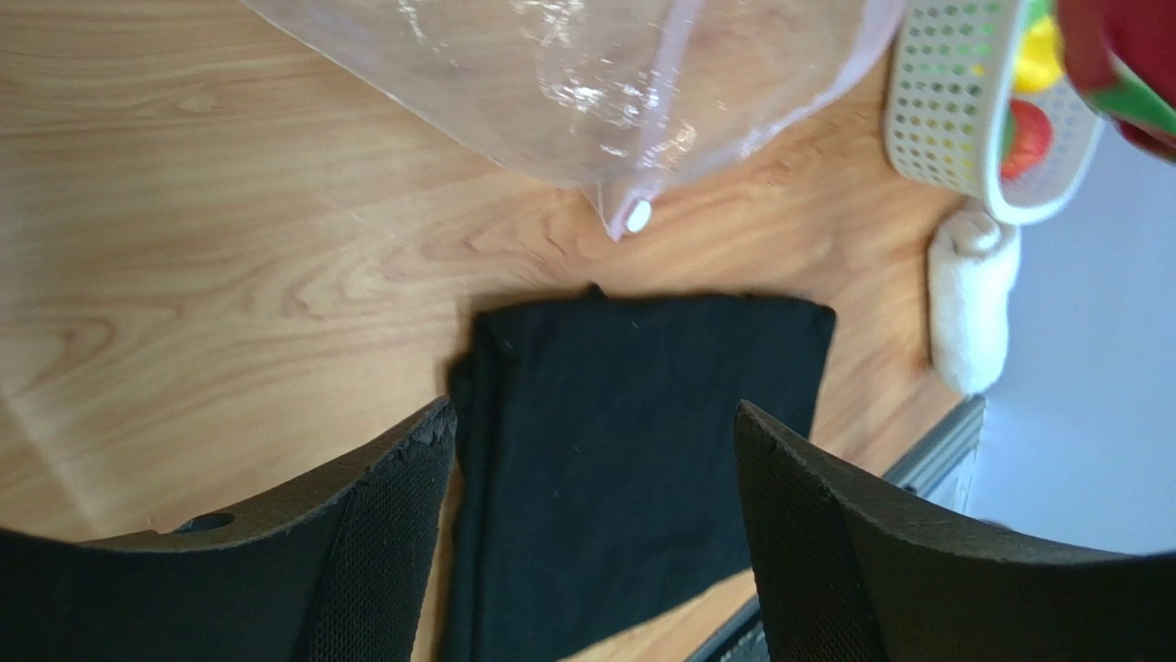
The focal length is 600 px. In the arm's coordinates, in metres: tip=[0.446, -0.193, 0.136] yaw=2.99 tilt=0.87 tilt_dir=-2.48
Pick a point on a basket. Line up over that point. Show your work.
Basket: at (952, 124)
Spot straight below the gripper: (401, 312)
Error right in the image: about 0.350 m
Error up in the image: about 0.087 m
Image right, in the arm's axes = (cos(yaw), sin(yaw)) = (cos(2.99), sin(2.99)) = (-0.989, 0.151)
Image up, in the arm's axes = (-sin(yaw), cos(yaw)) = (-0.151, -0.989)
Move = error right * image right + error up * image up = 0.350 * (-0.989, 0.151) + 0.087 * (-0.151, -0.989) = (-0.359, -0.033) m
Goal = tip + move = (0.446, -0.193) + (-0.359, -0.033) = (0.087, -0.226) m
Length of the move = sqrt((-0.359)^2 + (-0.033)^2) = 0.361 m
Lined up already (within 0.02 m)? 0.361 >= 0.02, so no
